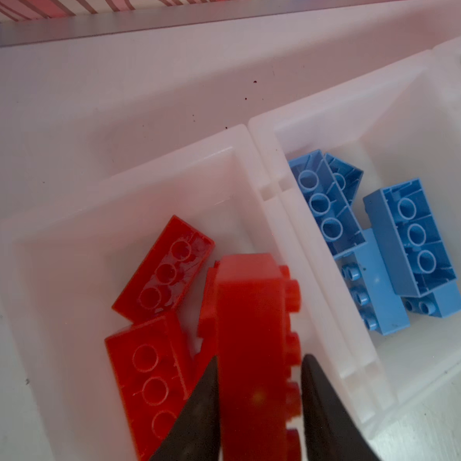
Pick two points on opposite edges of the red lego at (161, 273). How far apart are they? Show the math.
Real size: about 3.3 cm
Endpoints: (142, 261), (187, 291)
Apparent size = sqrt((187 - 142)^2 + (291 - 261)^2) = 54 px
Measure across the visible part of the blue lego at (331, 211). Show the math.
Real size: about 6.5 cm
Endpoints: (303, 155), (351, 251)
Apparent size = sqrt((351 - 303)^2 + (251 - 155)^2) = 107 px
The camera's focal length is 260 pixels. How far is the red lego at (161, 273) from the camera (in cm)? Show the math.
Depth = focal length * real size / apparent size = 260 * 3.3 / 54 = 15.9 cm
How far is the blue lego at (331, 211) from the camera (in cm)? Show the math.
Depth = focal length * real size / apparent size = 260 * 6.5 / 107 = 15.8 cm
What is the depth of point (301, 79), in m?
0.23
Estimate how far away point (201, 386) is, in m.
0.08
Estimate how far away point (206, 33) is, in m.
0.23
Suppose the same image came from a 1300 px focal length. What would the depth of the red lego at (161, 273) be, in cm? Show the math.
Depth = focal length * real size / apparent size = 1300 * 3.3 / 54 = 79.4 cm
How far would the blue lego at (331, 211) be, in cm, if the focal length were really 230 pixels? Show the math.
Depth = focal length * real size / apparent size = 230 * 6.5 / 107 = 14.0 cm
